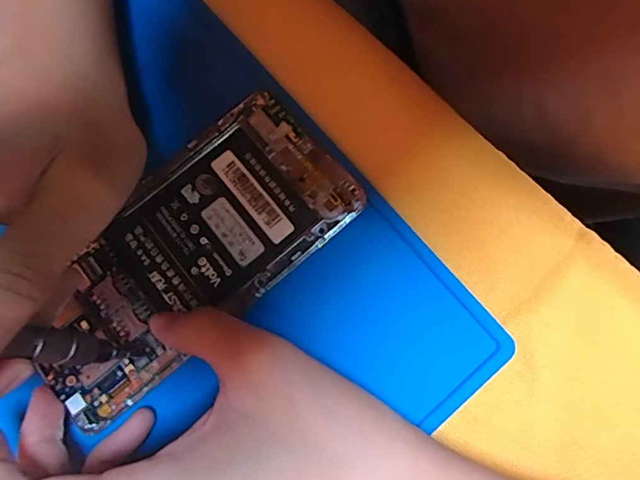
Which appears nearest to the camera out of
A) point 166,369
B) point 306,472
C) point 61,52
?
point 306,472

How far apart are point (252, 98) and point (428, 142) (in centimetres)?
7.9

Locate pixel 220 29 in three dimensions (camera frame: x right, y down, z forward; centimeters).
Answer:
(-4.6, -9.8, 21.7)

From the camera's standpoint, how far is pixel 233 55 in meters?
0.21

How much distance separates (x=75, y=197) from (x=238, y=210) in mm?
71

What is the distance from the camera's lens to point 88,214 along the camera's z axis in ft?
0.46

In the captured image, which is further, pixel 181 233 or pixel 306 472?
pixel 181 233

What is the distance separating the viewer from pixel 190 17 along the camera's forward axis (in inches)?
8.69

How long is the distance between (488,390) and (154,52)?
0.674 ft

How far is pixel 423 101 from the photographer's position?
0.21 metres

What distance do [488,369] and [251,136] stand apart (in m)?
0.14

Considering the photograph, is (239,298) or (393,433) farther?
(239,298)

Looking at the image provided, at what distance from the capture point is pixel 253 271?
194 millimetres

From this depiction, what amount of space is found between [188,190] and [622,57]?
20.8 cm

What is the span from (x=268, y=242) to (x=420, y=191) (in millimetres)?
67

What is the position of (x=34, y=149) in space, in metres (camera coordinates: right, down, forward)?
(-0.075, -0.024, 0.129)

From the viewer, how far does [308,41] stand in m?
0.21

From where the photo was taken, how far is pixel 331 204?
19.5 centimetres

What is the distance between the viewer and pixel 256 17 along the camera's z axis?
0.711ft

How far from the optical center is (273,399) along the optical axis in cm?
15.0

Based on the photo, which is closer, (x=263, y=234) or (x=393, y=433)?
(x=393, y=433)

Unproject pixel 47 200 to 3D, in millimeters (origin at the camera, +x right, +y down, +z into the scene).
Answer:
(-72, -11, 131)

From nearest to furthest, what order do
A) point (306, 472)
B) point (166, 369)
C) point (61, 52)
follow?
point (306, 472), point (61, 52), point (166, 369)
